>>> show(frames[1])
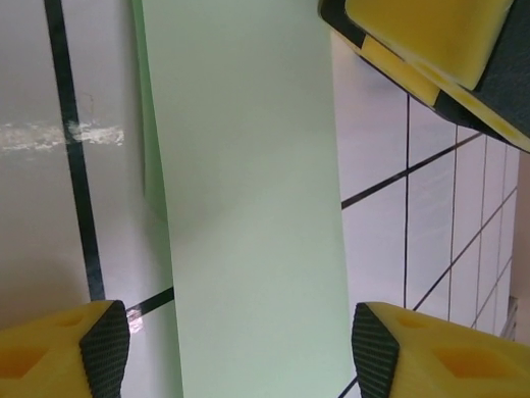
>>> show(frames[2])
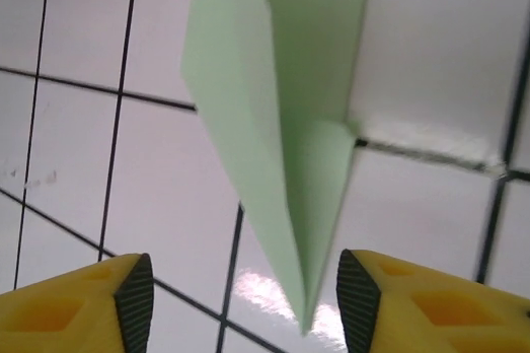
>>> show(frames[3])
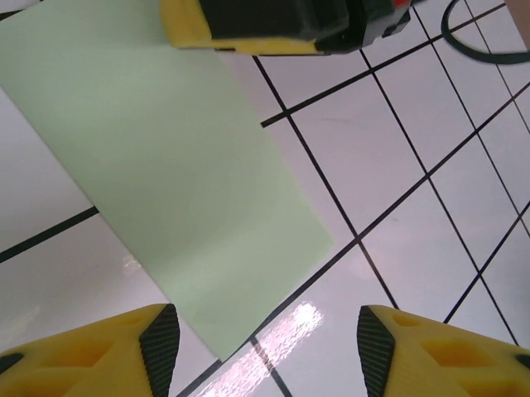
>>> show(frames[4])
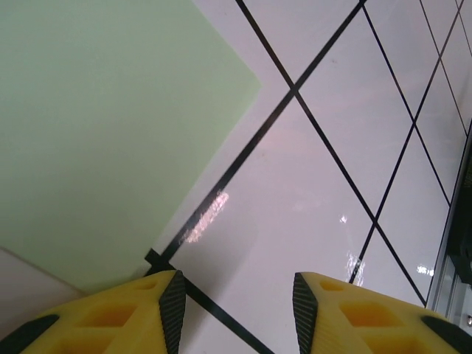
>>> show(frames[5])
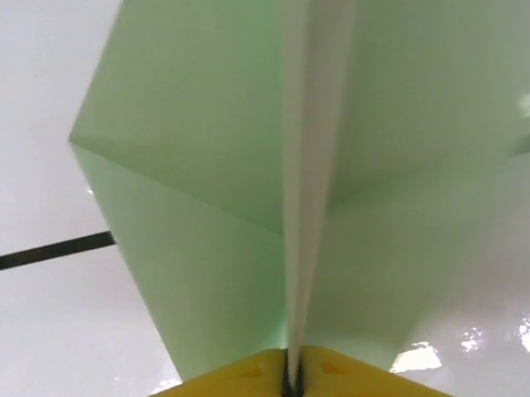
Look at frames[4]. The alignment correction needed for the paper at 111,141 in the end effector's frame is 3.9 cm to the left and 4.3 cm up.
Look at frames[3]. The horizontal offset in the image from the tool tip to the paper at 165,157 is 5.5 cm to the left.
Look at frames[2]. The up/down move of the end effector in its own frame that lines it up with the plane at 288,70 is 1.4 cm up.
